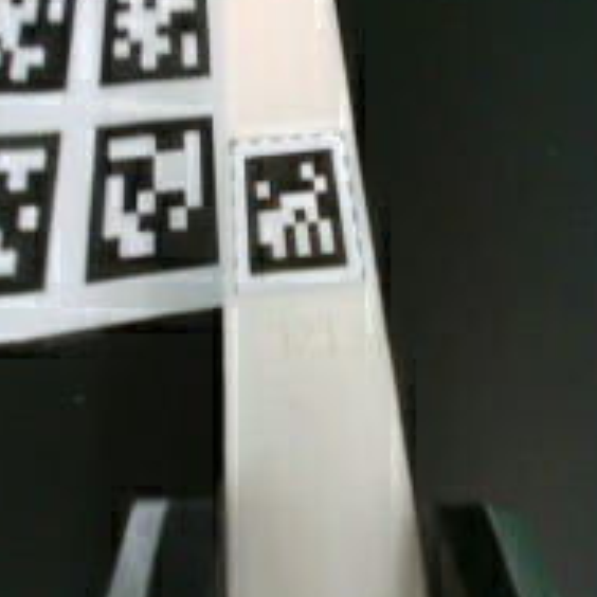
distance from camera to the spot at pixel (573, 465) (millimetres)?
164
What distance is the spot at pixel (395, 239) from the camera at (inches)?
7.6
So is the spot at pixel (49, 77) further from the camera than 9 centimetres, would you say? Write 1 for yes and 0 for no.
1
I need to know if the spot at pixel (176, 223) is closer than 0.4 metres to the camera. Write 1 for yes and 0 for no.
1
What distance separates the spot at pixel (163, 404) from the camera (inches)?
6.5
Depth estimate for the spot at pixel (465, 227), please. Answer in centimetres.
19.8
